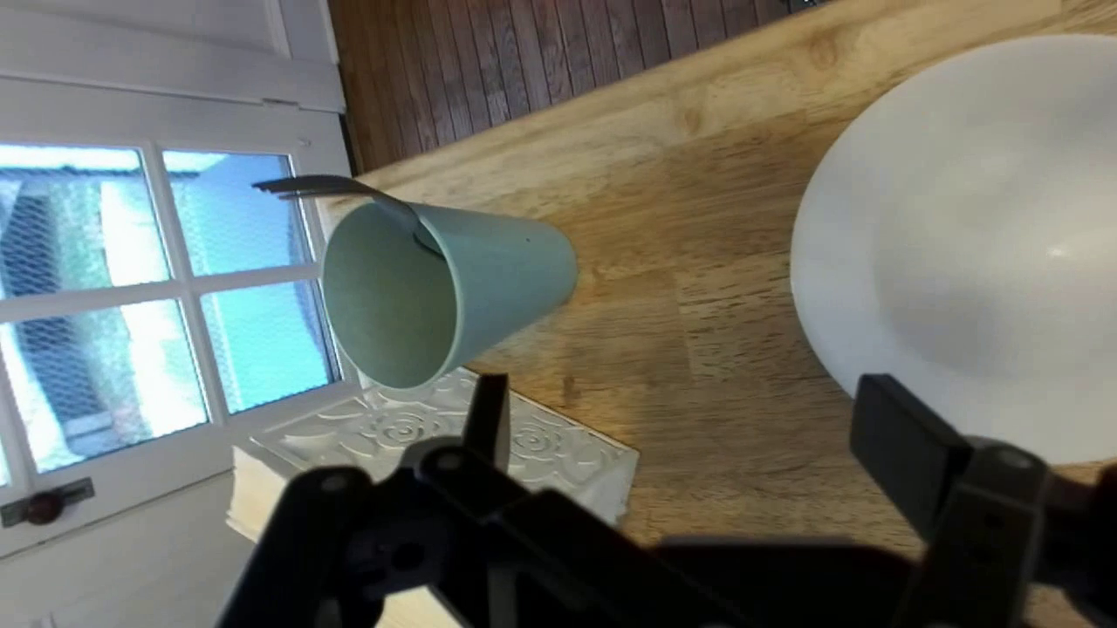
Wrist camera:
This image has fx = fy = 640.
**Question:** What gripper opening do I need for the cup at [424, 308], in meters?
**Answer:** 0.074 meters

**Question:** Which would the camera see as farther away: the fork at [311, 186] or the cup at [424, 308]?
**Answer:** the cup

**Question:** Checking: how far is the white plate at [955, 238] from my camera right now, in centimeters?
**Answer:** 28.0 centimeters

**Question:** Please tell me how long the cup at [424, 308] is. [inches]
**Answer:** 5.4 inches

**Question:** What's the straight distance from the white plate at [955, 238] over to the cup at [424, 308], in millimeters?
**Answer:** 255 millimeters

